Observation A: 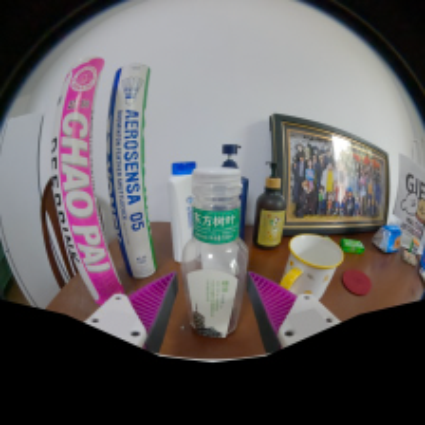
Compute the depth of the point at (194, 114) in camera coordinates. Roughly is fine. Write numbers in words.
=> Forty-three centimetres.
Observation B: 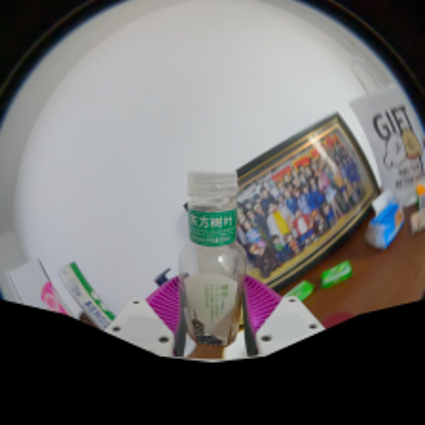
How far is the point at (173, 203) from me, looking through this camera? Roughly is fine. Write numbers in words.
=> Forty-nine centimetres.
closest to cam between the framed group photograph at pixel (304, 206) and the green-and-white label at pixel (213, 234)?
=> The green-and-white label.
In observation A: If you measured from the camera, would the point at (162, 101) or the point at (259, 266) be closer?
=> The point at (259, 266).
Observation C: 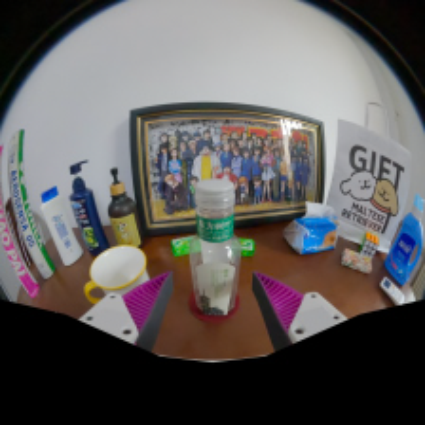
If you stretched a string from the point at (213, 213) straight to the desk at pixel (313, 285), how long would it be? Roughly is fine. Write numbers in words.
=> Twenty-seven centimetres.
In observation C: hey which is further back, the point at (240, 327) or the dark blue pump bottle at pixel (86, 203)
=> The dark blue pump bottle at pixel (86, 203).
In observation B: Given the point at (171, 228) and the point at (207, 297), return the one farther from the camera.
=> The point at (171, 228).
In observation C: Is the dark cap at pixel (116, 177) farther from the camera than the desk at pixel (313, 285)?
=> Yes.
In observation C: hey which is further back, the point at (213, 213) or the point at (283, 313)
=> The point at (213, 213).
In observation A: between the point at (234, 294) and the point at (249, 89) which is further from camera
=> The point at (249, 89).
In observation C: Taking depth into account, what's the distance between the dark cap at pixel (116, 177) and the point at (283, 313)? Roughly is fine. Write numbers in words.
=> Thirty-seven centimetres.
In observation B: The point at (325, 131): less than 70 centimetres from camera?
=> Yes.
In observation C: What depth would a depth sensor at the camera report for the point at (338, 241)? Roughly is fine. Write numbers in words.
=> Thirty-eight centimetres.
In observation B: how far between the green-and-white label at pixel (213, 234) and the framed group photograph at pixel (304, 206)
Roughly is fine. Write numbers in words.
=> Thirty-nine centimetres.
